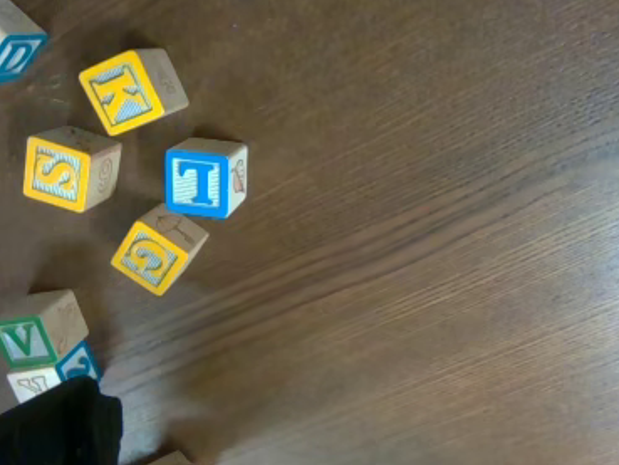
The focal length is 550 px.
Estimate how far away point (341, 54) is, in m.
0.261
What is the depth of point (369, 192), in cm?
28.2
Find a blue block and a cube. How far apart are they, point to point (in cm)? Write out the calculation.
Blue block: at (195, 170), depth ~ 25.2 cm
Cube: at (71, 156), depth ~ 25.3 cm
Difference in the image plane ~ 5.9 cm
Depth difference = 25.3 - 25.2 = 0.1 cm
Distance = sqrt(difference in the image plane**2 + depth difference**2) = sqrt(5.9**2 + 0.1**2) = 5.9 cm
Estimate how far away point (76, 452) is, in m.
0.082
